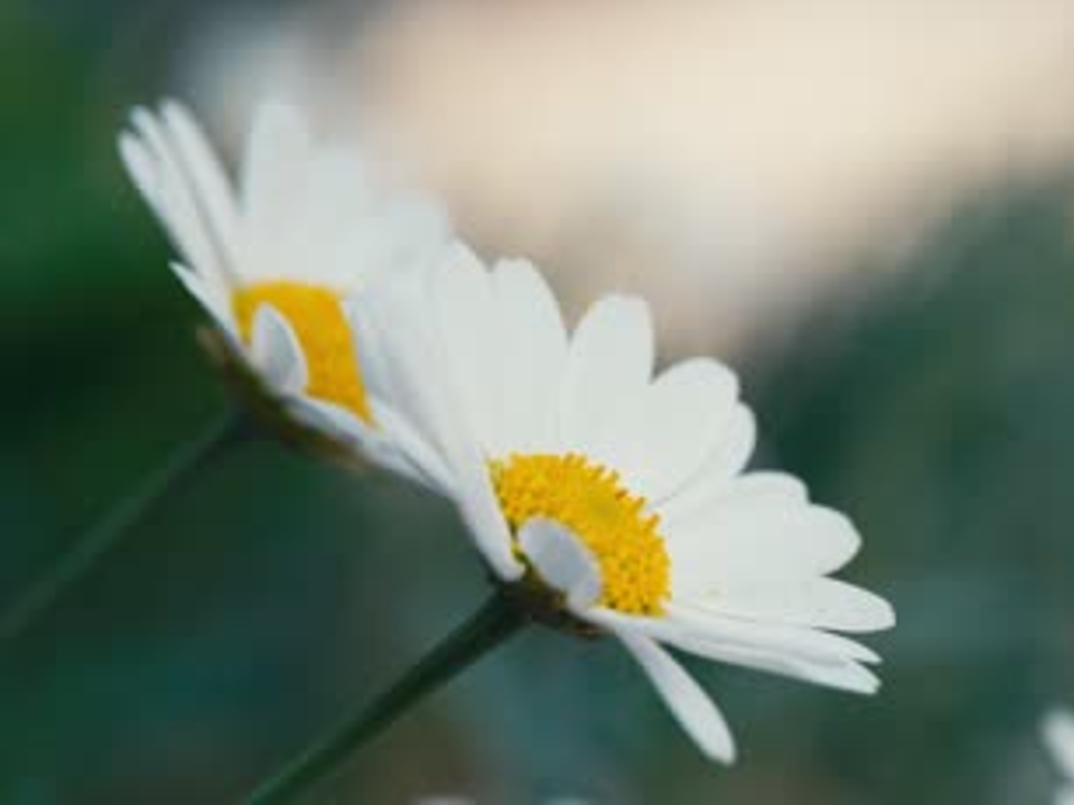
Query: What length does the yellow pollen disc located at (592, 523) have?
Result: 1.1 centimeters
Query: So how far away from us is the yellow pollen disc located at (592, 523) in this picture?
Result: 24.1 centimeters
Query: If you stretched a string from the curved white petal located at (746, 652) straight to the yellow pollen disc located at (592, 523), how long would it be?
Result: 2.2 centimeters
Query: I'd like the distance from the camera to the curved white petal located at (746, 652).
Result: 22.2 centimeters
